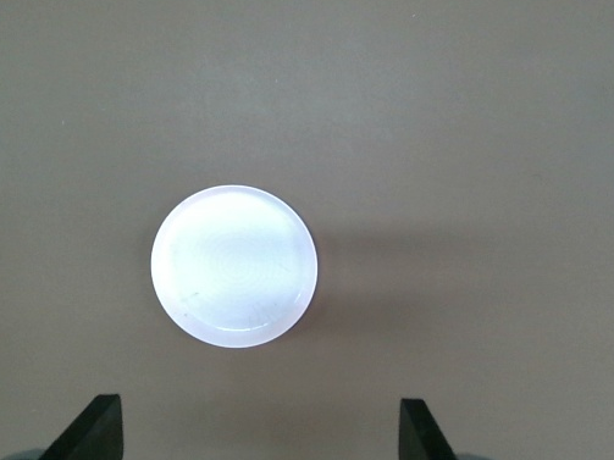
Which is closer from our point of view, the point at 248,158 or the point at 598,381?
the point at 248,158

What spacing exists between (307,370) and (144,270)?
223 mm

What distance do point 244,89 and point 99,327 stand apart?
0.32 meters

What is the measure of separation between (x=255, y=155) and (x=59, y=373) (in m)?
0.35

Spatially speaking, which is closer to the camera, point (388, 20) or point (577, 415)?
point (388, 20)

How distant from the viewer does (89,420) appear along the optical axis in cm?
12.9

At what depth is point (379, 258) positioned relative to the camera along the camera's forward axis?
0.54 meters

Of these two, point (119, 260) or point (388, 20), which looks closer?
point (388, 20)

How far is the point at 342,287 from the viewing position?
543 millimetres

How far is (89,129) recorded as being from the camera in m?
0.52

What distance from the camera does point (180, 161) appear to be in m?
0.52

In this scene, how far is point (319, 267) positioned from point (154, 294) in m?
0.19

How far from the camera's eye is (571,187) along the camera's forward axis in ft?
1.73

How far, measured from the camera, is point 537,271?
542 millimetres

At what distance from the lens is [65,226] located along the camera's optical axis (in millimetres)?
531

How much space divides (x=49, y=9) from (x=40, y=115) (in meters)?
0.11

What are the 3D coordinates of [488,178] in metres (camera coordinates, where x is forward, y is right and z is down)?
(0.526, 0.201, -0.057)

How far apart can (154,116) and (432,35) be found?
1.019 ft

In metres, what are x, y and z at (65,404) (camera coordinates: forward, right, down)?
(0.563, -0.296, 0.214)

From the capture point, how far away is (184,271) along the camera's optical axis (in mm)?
535

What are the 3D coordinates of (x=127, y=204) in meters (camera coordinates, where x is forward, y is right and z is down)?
(0.528, -0.202, -0.029)
